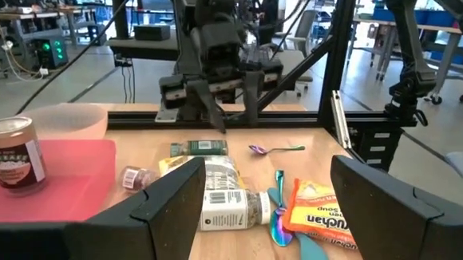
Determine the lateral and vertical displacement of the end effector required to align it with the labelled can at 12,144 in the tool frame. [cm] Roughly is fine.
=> left: 34cm; down: 10cm
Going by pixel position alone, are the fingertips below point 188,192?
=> no
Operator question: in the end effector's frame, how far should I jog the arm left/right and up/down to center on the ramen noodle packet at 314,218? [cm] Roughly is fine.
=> right: 9cm; down: 19cm
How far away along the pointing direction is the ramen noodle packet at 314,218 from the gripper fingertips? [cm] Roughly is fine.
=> ~18cm
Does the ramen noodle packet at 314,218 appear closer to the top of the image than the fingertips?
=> no
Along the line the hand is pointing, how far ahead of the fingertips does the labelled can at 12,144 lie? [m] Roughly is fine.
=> ~0.23m
